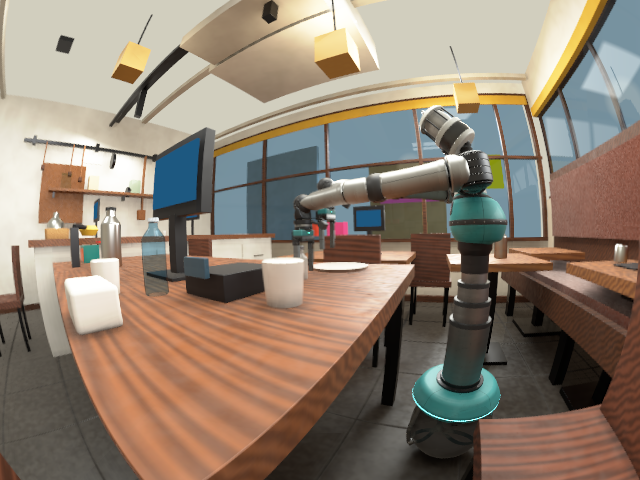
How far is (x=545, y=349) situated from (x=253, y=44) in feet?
12.220

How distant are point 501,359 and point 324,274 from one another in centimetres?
153.3

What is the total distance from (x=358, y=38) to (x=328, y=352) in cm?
248.9

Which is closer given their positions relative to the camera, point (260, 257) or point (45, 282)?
point (45, 282)

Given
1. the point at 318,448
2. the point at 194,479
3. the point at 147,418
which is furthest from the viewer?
the point at 318,448

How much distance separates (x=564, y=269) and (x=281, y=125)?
4.670 meters

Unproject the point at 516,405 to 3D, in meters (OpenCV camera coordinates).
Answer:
(1.089, 0.917, 0.825)

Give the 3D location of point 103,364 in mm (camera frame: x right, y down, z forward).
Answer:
(-281, 162, 201)

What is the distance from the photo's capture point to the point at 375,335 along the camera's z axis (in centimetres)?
45.6

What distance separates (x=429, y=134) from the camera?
766 millimetres

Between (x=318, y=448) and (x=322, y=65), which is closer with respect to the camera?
(x=318, y=448)

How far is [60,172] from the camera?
209.9 centimetres

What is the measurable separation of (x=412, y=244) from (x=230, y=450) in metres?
2.382

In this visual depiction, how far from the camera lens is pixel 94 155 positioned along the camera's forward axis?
264.0cm

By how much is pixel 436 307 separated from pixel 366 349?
9.449 feet

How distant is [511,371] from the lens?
115.4cm

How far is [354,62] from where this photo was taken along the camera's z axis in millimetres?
1334

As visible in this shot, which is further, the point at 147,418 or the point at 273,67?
the point at 273,67

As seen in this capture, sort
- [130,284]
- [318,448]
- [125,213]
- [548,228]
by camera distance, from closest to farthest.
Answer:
[130,284] → [318,448] → [548,228] → [125,213]

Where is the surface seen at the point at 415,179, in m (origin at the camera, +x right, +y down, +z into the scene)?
(0.256, -0.162, 0.612)

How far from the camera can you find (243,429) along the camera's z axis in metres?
0.155

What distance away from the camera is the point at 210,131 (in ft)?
2.675

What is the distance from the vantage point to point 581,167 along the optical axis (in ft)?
4.040
